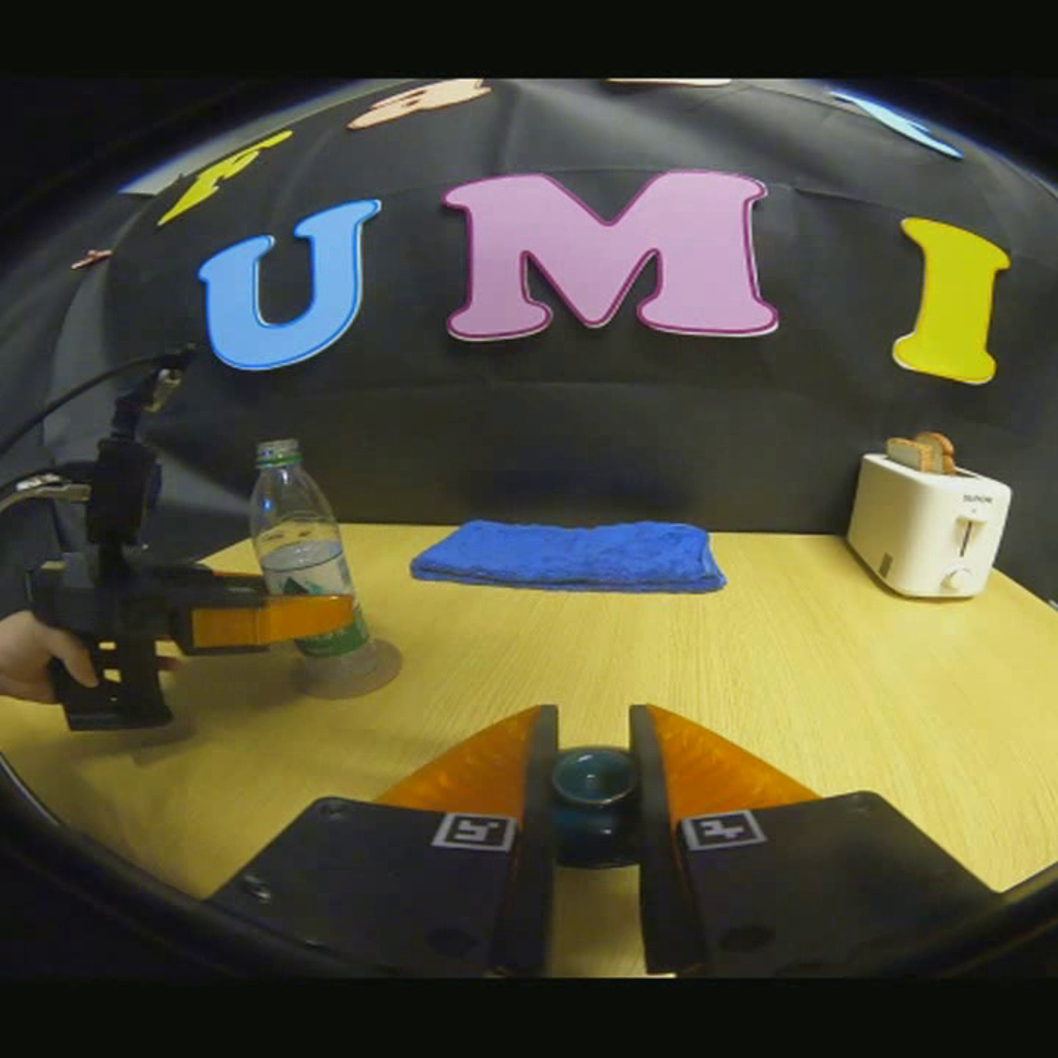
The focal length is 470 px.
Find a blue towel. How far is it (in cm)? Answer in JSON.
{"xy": [650, 556], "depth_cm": 56.9}
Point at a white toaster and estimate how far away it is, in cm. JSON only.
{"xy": [930, 516], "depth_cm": 42.3}
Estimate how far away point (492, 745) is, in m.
0.112
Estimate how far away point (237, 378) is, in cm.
54.7
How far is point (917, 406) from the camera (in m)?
0.523
